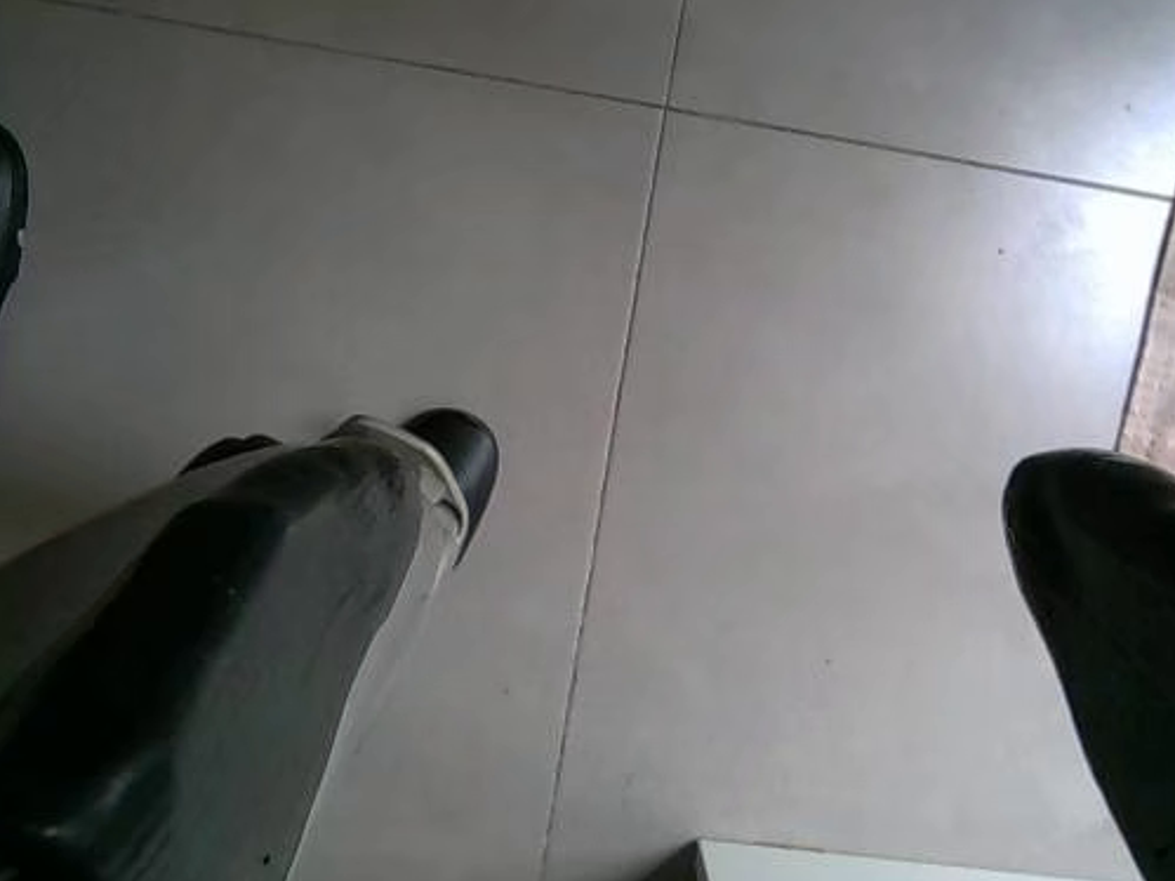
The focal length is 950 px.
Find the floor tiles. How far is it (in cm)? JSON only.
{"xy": [811, 302], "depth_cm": 65.2}
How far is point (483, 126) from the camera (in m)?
0.62
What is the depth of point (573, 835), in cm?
70.1
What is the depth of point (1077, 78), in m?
0.64
